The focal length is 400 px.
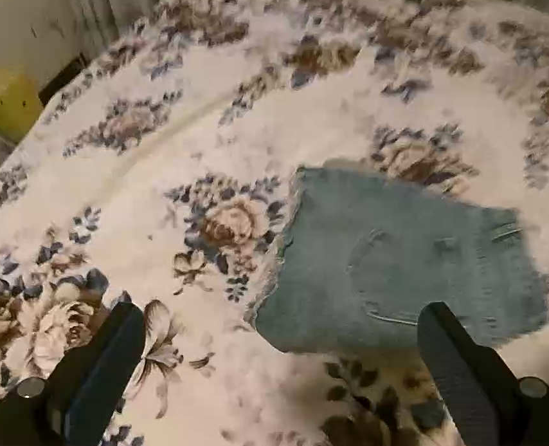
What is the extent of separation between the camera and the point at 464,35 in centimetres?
95.0

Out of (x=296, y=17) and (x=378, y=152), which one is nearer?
(x=378, y=152)

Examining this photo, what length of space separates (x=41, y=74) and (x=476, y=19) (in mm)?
2098

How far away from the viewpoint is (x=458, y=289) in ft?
1.569

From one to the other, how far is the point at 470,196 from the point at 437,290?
0.863 feet

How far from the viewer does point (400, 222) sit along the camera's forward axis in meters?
0.544

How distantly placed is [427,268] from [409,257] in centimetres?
2.9

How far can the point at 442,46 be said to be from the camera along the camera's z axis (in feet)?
3.050

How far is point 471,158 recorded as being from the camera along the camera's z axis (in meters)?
0.707

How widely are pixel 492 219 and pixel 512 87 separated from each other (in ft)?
1.681

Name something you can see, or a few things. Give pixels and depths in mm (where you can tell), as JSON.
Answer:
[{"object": "yellow box", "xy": [3, 95], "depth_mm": 1309}, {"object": "floral bed cover", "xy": [161, 404]}, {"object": "blue denim pants", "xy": [398, 269], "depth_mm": 505}]

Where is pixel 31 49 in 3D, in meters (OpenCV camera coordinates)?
(-1.310, -0.901, 1.682)

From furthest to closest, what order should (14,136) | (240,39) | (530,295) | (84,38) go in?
(84,38) → (14,136) → (240,39) → (530,295)

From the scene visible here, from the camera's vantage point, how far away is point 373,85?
2.822ft

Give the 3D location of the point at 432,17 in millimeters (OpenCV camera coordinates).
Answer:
(483, -621, 1021)

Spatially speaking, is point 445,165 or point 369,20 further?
point 369,20

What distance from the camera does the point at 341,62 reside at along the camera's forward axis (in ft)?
3.015

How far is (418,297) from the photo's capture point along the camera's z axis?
47.9 cm
